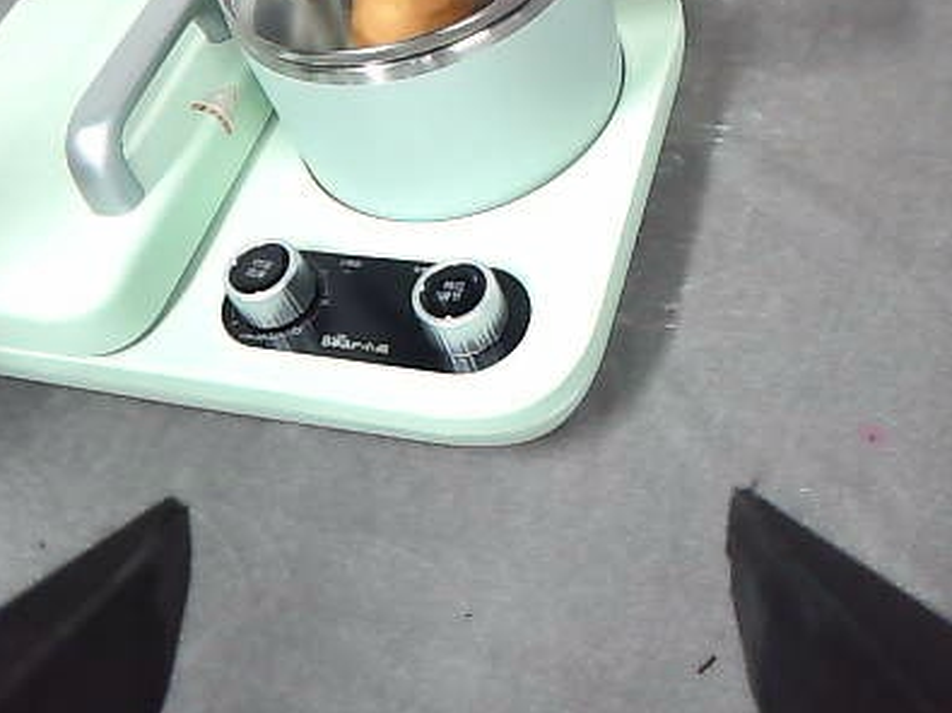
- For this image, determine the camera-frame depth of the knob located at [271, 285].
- Maybe 43.1 centimeters.
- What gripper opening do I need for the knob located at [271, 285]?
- Just about 3.3 centimeters.
